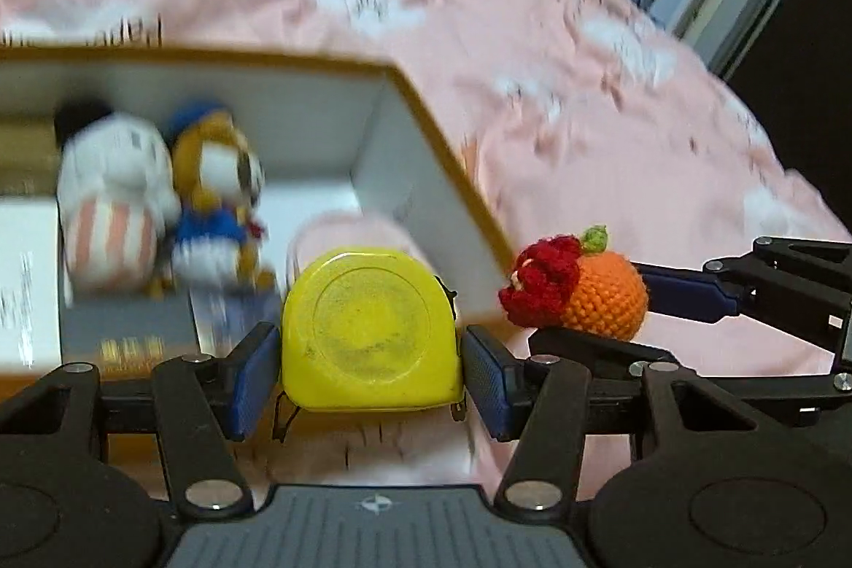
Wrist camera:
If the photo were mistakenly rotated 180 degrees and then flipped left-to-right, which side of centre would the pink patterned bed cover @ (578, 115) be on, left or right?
Right.

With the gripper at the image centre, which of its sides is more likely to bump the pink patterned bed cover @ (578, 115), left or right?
Right.

